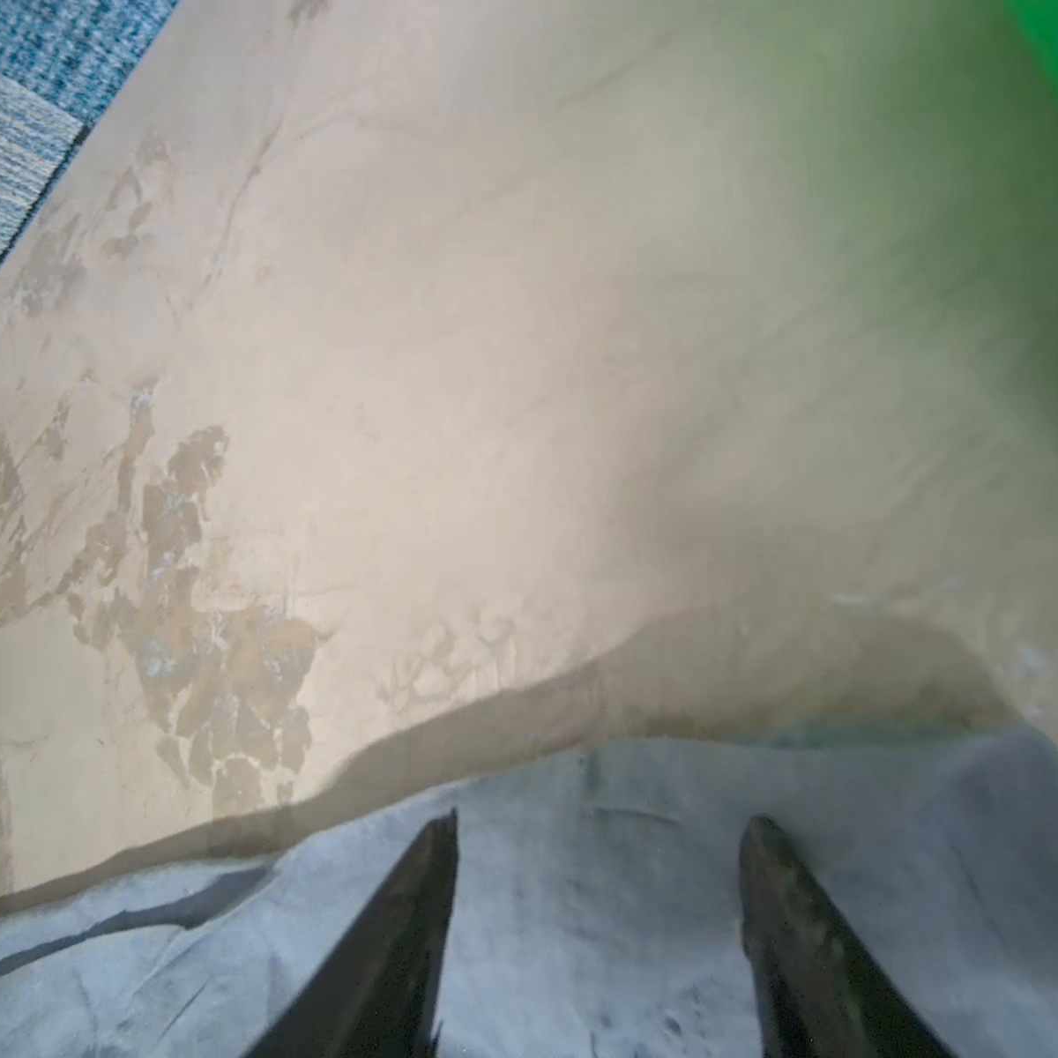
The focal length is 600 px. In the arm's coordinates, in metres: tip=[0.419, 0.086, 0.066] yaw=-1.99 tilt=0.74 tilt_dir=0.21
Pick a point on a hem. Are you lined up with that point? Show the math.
Hem: at (677, 924)
Where the gripper would land if lowered vertically: (679, 789)
Error right in the image ≈ 0.000 m
Error up in the image ≈ -0.026 m
Image right, in the arm's axes = (cos(yaw), sin(yaw)) = (cos(-1.99), sin(-1.99)) = (-0.407, -0.913)
Image up, in the arm's axes = (-sin(yaw), cos(yaw)) = (0.913, -0.407)
Move = error right × image right + error up × image up = 0.000 × (-0.407, -0.913) + (-0.026) × (0.913, -0.407) = (-0.024, 0.011) m
Goal = tip + move = (0.419, 0.086) + (-0.024, 0.011) = (0.395, 0.097) m
Distance to move = √((-0.024)² + 0.011²) = 0.026 m
Lined up (within 0.02 m)? 0.026 ≥ 0.02, so no
